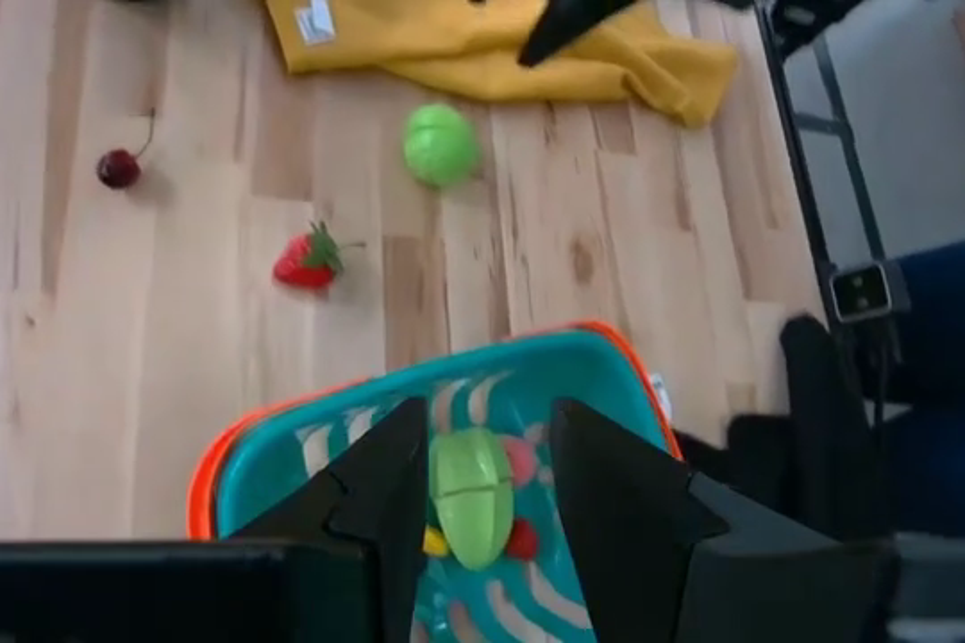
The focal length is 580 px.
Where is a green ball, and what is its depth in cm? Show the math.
Pixel: (440, 141)
Edge pixels: (442, 104), (442, 186)
Size in pixels = 186 - 104 = 82 px
Physical size ≈ 5.2 cm
Distance from the camera = focal length × physical size / size in pixels = 580 × 5.2 / 82 = 36.8 cm
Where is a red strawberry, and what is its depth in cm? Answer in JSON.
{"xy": [520, 551], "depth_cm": 33.9}
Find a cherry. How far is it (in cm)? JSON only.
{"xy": [118, 168], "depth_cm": 31.6}
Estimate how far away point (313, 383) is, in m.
0.34
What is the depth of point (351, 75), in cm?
40.1
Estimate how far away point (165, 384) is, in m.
0.31
